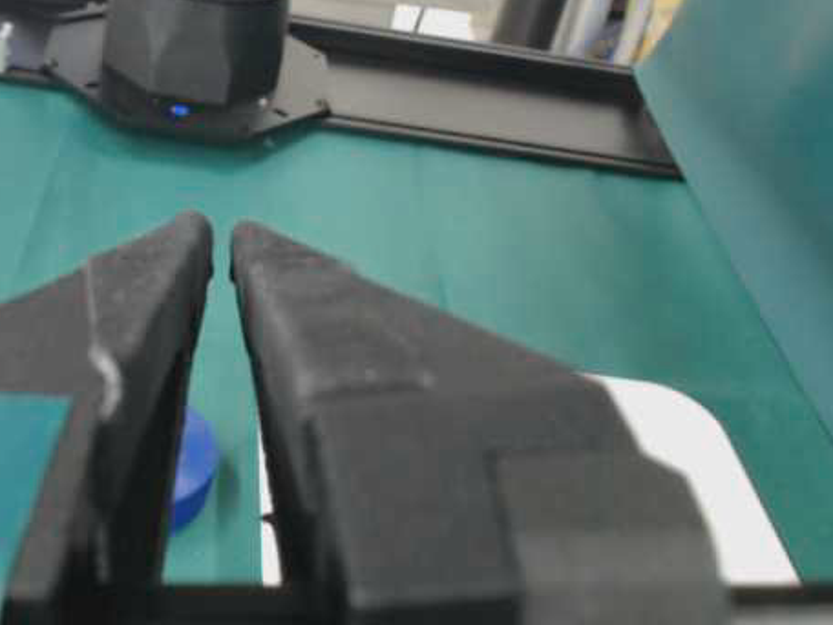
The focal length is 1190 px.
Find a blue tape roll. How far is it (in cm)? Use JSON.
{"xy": [200, 446], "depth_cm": 51.7}
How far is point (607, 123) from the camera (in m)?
0.948
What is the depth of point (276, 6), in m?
0.822
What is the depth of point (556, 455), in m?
0.080
